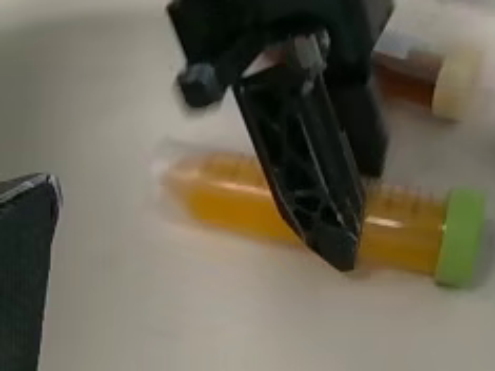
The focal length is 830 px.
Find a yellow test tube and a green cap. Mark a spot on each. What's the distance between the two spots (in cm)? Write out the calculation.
Yellow test tube: at (418, 232), depth ≈ 26.6 cm
Green cap: at (464, 222), depth ≈ 26.2 cm
Offset across the image ≈ 1.4 cm
Depth offset = 26.6 - 26.2 = 0.4 cm
Total distance = √(offset across the image² + depth offset²) = √(1.4² + 0.4²) = 1.5 cm
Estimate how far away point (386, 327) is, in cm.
25.3
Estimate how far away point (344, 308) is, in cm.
25.8
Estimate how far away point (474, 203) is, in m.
0.267
